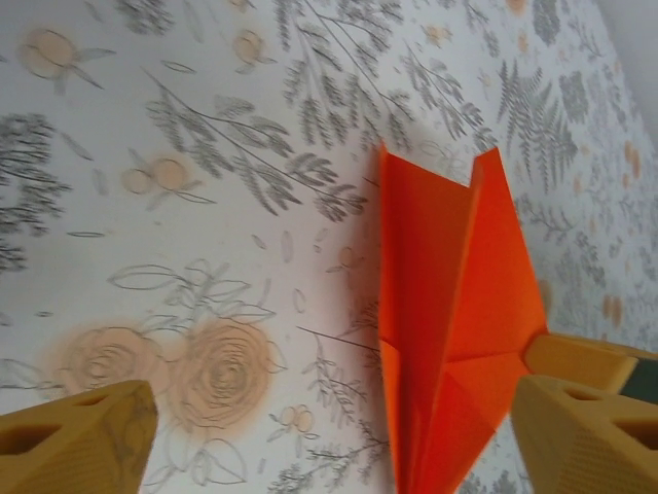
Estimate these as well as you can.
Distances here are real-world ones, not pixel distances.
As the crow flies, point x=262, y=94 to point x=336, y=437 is 160 mm.
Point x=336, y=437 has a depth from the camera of 194 mm.
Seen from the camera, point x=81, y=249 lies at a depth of 125 mm.
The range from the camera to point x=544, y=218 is 343 mm.
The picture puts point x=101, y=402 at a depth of 79 mm.
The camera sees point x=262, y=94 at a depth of 166 mm.
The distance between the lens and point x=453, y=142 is 254 mm.
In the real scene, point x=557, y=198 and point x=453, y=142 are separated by 170 mm, point to point.
